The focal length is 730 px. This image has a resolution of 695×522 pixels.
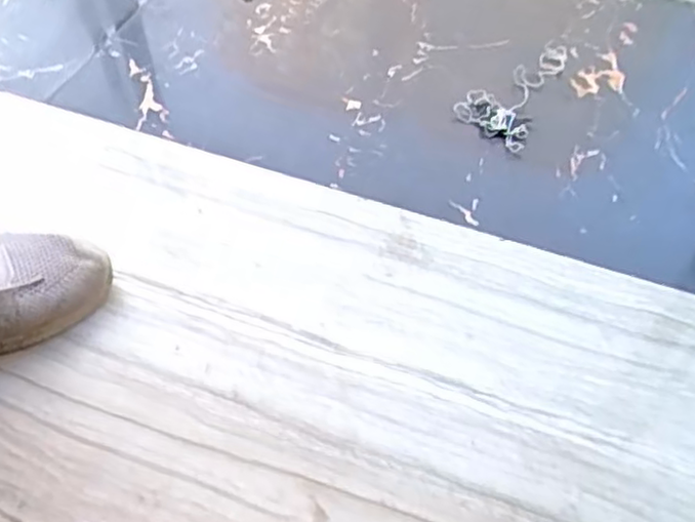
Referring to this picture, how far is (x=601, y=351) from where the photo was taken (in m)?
0.515

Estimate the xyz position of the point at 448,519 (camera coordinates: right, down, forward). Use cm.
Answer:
(6.1, 15.7, 44.0)

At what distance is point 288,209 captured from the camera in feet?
1.950

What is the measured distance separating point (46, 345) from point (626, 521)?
1.311ft

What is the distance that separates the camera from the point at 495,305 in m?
0.536

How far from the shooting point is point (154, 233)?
57.8 centimetres

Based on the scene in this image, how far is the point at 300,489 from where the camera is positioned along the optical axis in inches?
17.70

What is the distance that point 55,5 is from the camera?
0.760m

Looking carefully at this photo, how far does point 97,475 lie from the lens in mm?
454

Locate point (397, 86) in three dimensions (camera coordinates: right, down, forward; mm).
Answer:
(47, -165, 688)

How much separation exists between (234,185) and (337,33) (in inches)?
9.02

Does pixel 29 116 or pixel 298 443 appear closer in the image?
pixel 298 443

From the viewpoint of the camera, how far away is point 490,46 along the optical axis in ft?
2.409

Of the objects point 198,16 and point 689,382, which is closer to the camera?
point 689,382

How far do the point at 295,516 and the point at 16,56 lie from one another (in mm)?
526

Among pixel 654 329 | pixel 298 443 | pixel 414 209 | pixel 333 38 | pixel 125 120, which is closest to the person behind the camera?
pixel 298 443

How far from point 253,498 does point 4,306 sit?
211 millimetres

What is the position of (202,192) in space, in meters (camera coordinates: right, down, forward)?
(-0.120, -0.057, 0.603)

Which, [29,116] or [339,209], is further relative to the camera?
[29,116]

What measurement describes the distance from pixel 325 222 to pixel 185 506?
24.6 cm

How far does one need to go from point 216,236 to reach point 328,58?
23.5cm

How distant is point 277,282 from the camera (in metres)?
0.549

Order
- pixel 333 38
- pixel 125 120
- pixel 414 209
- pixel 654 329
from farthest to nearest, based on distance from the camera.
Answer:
pixel 333 38
pixel 125 120
pixel 414 209
pixel 654 329
